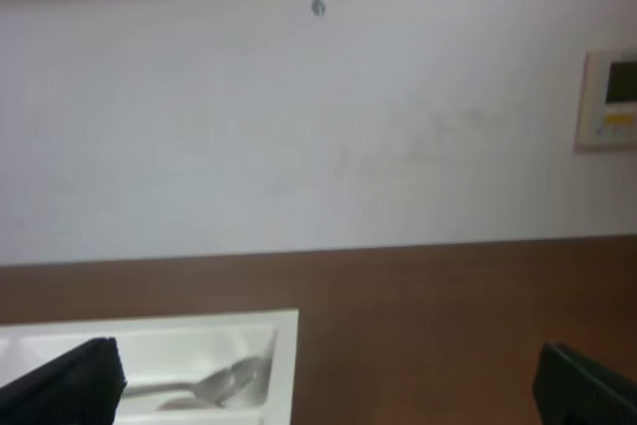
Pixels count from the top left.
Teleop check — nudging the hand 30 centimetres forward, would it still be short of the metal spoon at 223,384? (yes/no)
No.
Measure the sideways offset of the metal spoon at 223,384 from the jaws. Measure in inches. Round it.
4 inches left.
